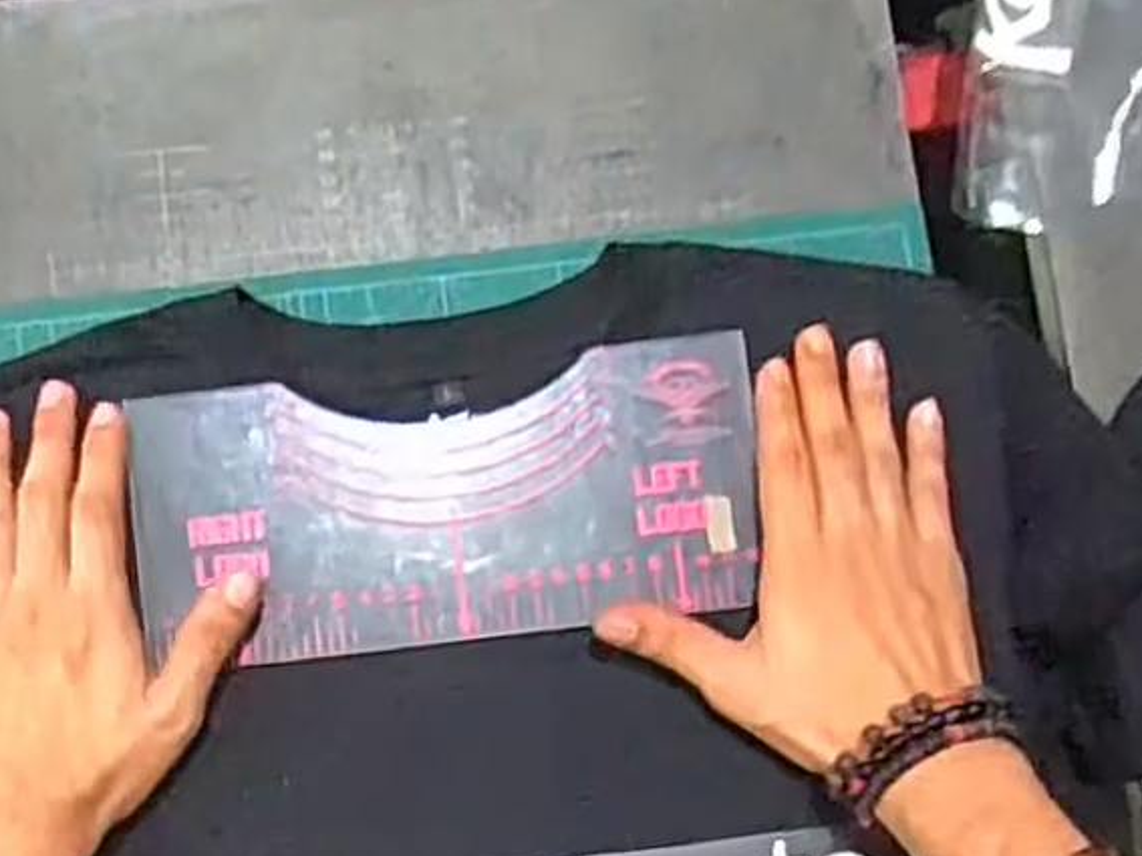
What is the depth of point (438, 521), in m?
0.52
